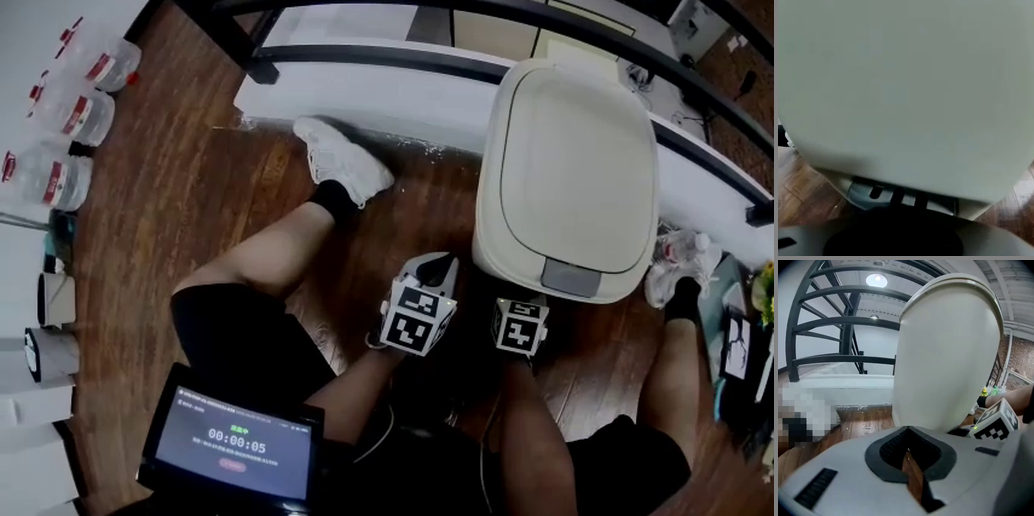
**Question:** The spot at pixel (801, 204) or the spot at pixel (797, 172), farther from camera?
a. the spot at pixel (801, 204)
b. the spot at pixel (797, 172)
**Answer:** b

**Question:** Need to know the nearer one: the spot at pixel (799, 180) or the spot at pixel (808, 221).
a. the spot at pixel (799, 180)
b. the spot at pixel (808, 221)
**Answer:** b

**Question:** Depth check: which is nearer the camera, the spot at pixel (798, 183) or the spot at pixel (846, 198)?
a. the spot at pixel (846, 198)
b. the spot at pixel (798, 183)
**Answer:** a

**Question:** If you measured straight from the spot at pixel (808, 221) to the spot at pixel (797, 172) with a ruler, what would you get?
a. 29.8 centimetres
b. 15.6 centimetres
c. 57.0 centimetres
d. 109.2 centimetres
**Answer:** b

